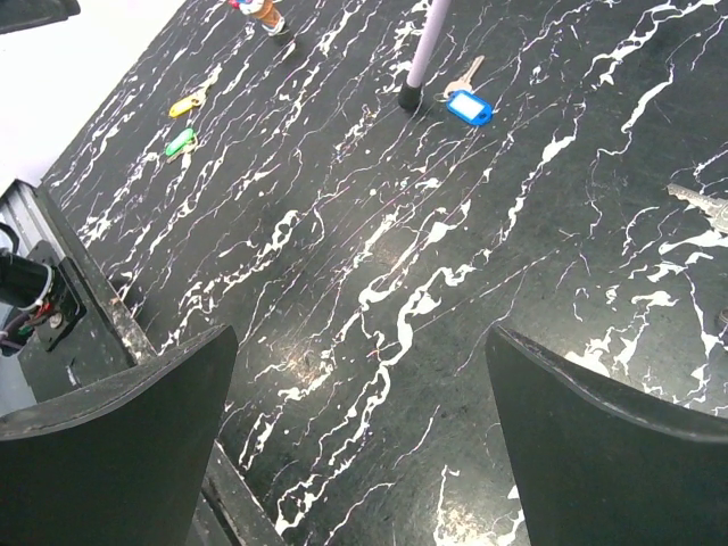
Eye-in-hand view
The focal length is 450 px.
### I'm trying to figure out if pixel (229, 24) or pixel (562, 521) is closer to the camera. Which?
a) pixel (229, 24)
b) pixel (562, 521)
b

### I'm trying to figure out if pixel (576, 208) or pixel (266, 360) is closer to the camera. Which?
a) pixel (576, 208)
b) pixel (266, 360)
a

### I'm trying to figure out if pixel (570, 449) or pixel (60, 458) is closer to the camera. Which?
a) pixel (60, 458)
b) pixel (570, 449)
a

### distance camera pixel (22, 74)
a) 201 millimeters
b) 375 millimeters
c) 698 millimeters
c

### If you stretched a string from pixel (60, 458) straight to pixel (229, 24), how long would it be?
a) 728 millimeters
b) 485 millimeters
a

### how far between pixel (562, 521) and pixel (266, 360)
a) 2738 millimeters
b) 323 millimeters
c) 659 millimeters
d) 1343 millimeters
b

